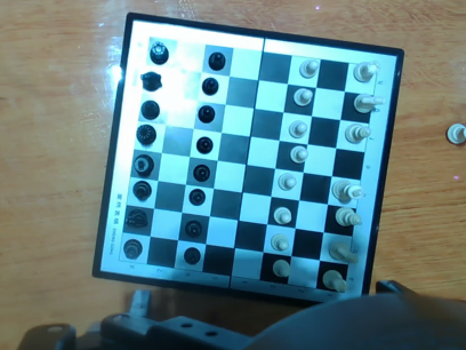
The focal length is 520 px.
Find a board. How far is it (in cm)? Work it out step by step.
Position in the image: (221, 255)
Endpoints: (110, 144), (384, 181)
Span in the image = sqrt((384 - 110)^2 + (181 - 144)^2) = 276 px
Real span: about 22.0 cm
Depth = focal length * real span / span in the image = 520 * 22.0 / 276 = 41.4 cm
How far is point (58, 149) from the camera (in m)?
0.42
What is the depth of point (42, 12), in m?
0.42
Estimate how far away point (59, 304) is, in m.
0.43
